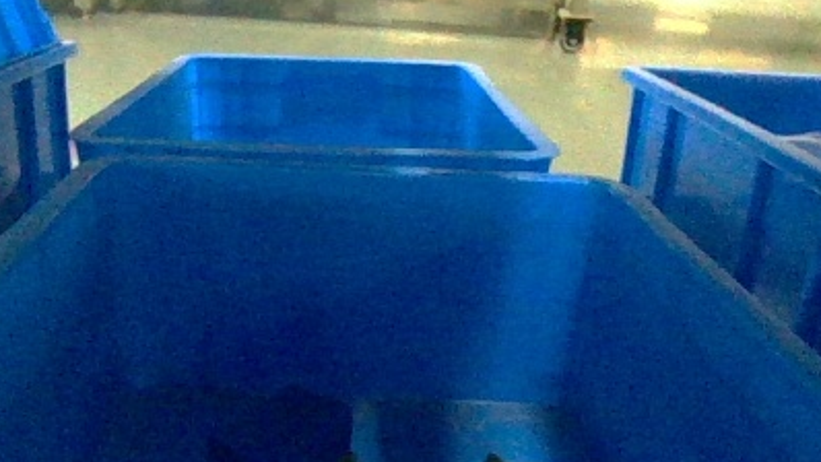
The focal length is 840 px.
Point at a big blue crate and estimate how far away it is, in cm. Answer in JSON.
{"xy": [275, 110], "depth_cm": 92.8}
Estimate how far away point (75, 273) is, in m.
0.432
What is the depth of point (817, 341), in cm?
55.4
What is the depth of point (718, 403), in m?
0.343
